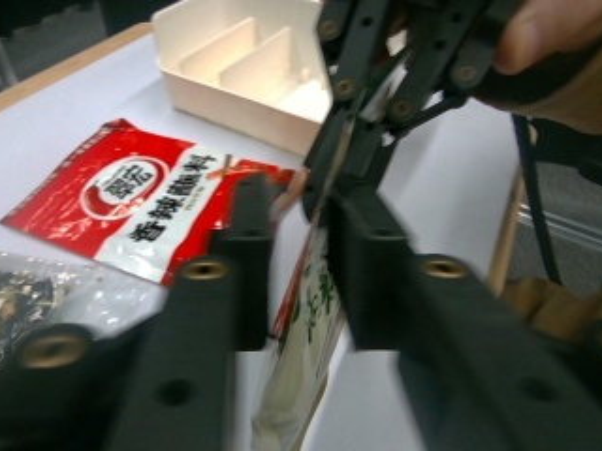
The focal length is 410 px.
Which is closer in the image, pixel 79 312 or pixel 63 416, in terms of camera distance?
pixel 63 416

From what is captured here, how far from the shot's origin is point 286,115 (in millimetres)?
359

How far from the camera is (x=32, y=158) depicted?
0.373m

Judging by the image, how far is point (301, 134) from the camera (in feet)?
1.203

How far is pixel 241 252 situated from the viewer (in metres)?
0.084

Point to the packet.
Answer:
(305, 329)

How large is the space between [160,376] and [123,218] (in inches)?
11.71

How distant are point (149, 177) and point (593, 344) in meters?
0.348

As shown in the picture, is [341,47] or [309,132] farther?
[309,132]

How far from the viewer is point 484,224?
1.139 feet

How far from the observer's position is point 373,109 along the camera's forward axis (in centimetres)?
13.8

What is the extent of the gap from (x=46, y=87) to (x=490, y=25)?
0.505 metres

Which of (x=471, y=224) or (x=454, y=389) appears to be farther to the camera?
(x=471, y=224)

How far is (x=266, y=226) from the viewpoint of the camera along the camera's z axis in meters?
0.089

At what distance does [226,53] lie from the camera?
443 mm

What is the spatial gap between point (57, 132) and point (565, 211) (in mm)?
1473

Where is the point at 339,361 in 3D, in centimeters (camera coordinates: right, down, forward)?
(2.4, 8.5, 25.7)

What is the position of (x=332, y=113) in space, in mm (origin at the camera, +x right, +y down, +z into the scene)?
(11, -40, 146)
